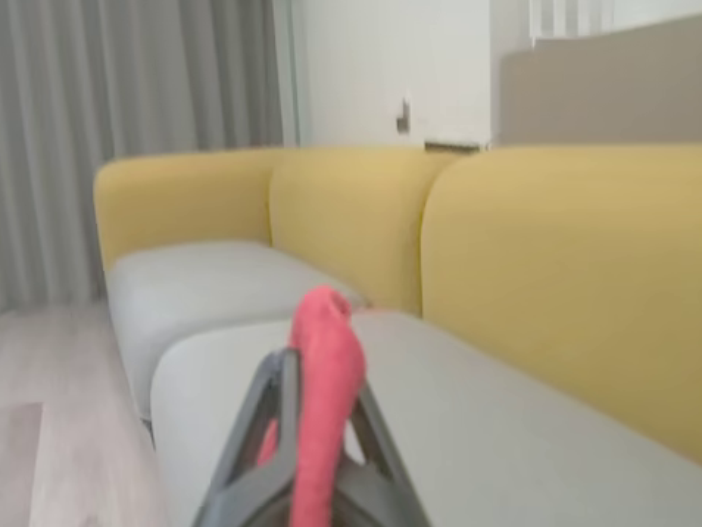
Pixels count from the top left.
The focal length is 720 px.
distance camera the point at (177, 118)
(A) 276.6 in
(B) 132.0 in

(B) 132.0 in

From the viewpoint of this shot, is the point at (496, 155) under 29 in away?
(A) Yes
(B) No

(B) No

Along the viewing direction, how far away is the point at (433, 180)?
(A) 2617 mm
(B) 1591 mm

(B) 1591 mm

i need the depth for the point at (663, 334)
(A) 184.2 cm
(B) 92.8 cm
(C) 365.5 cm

(B) 92.8 cm

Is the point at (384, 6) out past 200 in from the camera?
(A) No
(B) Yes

(A) No

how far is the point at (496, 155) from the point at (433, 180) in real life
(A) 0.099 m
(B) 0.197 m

(B) 0.197 m

